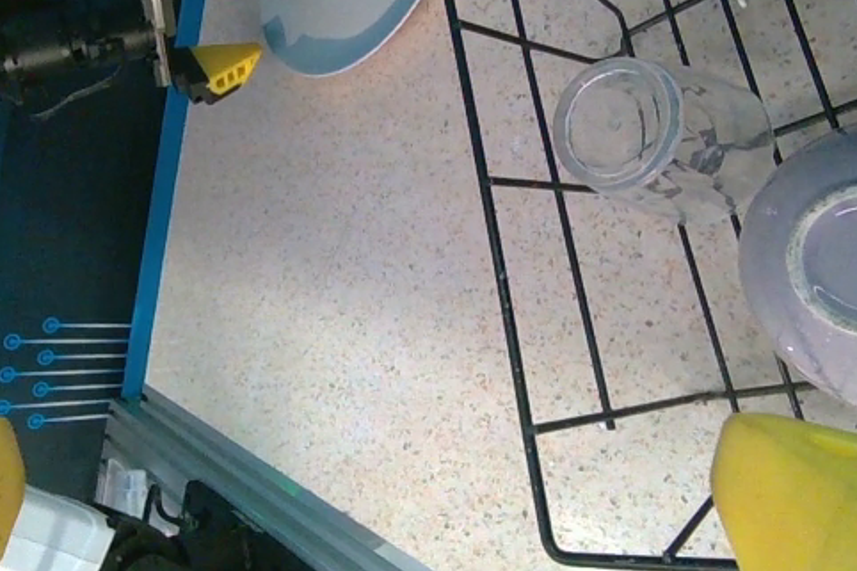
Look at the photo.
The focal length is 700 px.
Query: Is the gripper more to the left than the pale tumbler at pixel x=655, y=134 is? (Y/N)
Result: Y
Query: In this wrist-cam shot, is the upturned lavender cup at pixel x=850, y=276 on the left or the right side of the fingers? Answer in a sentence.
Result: In the photo, the upturned lavender cup at pixel x=850, y=276 is found to the right of the gripper.
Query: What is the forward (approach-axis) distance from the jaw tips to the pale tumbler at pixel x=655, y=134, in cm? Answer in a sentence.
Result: The remaining forward travel before the fingers are even with the pale tumbler at pixel x=655, y=134 is 19.0 centimeters.
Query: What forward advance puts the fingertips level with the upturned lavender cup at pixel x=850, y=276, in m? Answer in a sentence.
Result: The along-axis distance from the fingertips to the upturned lavender cup at pixel x=850, y=276 works out to 0.126 meters.
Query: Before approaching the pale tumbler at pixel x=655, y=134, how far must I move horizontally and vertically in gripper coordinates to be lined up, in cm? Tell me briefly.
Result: You'd move 11.7 centimeters to the right and 2.9 centimeters down.
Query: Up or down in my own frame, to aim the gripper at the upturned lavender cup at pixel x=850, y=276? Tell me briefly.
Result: Go down.
